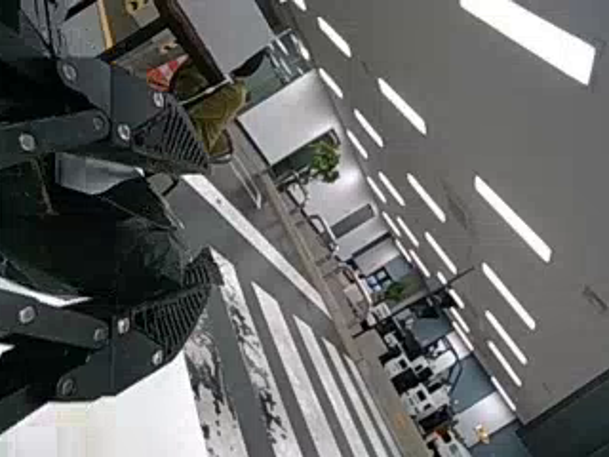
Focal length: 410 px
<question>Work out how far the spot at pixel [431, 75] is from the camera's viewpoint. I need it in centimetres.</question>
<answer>roughly 432.5 centimetres</answer>
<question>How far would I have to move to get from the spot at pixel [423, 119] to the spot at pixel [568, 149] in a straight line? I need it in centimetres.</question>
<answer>roughly 252.2 centimetres</answer>
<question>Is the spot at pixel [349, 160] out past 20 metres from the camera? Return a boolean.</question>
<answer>false</answer>
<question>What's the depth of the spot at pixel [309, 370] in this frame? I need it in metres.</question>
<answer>roughly 3.979 metres</answer>
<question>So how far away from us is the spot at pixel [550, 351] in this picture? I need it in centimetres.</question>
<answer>roughly 566.3 centimetres</answer>
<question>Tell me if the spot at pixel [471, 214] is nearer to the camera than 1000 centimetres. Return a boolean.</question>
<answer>true</answer>
